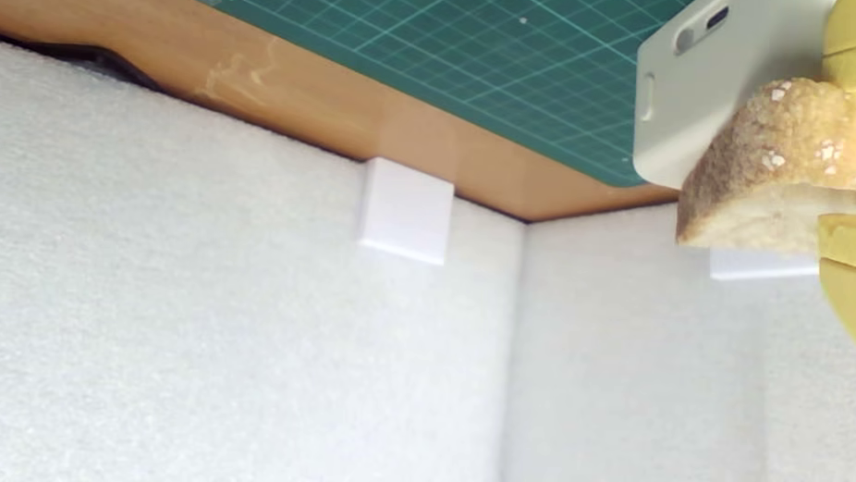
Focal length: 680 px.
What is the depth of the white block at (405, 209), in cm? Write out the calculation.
Actual span ≈ 6.7 cm
Opposite edges: (399, 254), (411, 169)
Span in the image = √((411 − 399)² + (254 − 169)²) = 86 px
Distance from the camera = focal length × actual span ÷ span in the image = 680 × 6.7 ÷ 86 = 53.0 cm
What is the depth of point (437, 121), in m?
0.445
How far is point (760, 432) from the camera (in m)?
0.418
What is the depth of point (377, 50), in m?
0.360
